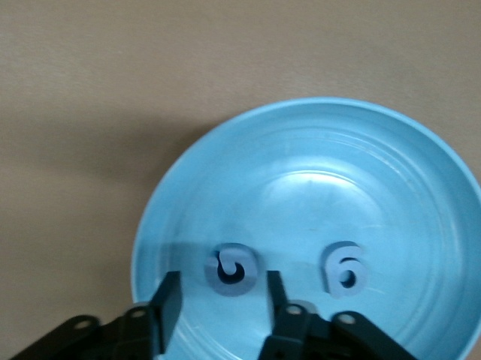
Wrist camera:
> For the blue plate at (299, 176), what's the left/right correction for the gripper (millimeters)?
43 mm to the right
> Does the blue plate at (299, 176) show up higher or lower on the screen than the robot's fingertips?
higher
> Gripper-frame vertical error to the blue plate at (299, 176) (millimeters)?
62 mm up
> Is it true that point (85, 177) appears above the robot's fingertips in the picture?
yes
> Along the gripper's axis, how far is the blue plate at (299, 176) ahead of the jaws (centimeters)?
0.9 cm
